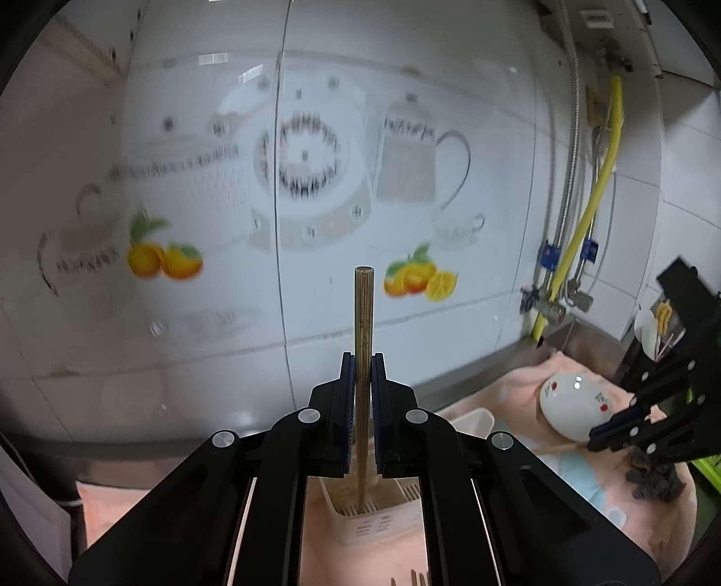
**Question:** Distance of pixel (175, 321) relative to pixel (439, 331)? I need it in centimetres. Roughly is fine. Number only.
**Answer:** 29

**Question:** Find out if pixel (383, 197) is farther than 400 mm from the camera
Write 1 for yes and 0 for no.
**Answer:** 0

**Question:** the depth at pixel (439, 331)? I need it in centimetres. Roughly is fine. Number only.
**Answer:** 33

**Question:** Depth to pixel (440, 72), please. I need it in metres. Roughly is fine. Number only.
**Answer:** 0.20

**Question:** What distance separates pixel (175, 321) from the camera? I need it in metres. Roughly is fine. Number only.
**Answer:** 0.19

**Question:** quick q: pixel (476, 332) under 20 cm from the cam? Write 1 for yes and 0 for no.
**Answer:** 0

